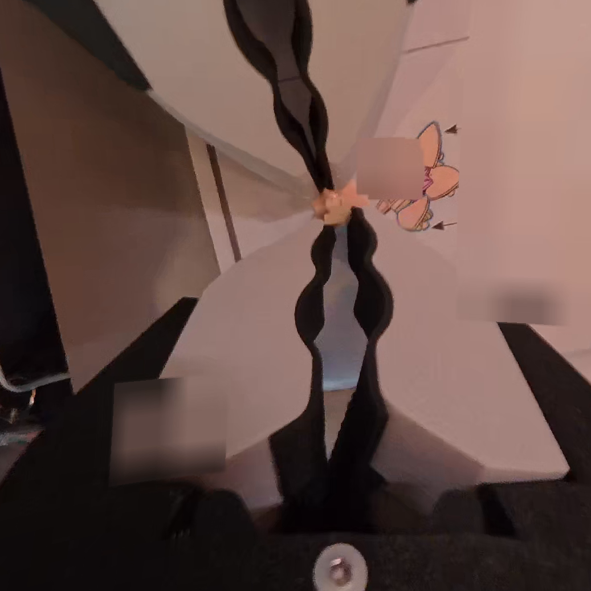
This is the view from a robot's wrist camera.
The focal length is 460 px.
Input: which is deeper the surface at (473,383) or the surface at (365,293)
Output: the surface at (365,293)
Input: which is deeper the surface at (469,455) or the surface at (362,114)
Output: the surface at (362,114)
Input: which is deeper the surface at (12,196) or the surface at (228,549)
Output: the surface at (12,196)
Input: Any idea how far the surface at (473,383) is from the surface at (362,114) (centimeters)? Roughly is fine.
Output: 7 centimeters
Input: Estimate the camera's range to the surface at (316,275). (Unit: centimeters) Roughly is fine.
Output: 10 centimeters
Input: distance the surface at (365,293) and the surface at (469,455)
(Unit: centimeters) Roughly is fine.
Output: 4 centimeters
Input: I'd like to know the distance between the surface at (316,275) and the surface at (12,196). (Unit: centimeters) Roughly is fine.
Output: 20 centimeters
